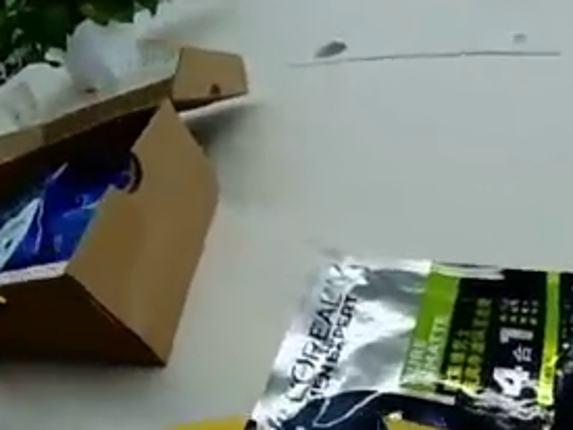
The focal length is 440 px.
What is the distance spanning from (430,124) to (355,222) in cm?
11.2

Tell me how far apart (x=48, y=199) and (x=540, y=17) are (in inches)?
20.85

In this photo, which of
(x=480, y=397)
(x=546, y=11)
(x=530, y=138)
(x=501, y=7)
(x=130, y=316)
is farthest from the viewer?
(x=501, y=7)

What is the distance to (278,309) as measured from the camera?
248 millimetres

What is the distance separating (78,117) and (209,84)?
0.247 m

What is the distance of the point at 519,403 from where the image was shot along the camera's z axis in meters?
0.160

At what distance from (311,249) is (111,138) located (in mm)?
181

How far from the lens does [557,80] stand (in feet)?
1.022

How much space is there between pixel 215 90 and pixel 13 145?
295 mm

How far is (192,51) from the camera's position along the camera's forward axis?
30.7cm

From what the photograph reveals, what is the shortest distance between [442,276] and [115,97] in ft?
1.372

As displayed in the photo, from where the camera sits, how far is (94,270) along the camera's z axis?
0.205 meters

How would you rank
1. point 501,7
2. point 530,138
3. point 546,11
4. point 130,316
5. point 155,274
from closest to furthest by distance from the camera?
1. point 130,316
2. point 155,274
3. point 530,138
4. point 546,11
5. point 501,7

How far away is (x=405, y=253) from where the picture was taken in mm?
246

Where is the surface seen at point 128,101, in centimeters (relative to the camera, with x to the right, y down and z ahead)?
(-18.3, -13.0, 47.3)

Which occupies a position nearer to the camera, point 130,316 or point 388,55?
point 130,316

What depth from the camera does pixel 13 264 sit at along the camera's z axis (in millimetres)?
295

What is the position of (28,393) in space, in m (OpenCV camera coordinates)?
(-0.191, 0.129, 0.264)

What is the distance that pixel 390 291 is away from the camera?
23.0 cm

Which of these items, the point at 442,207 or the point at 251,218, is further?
the point at 251,218

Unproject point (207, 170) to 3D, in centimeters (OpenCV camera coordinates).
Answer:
(-6.0, -3.4, 33.1)

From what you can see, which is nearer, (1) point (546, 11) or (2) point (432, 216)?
(2) point (432, 216)

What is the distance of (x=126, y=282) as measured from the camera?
226 millimetres
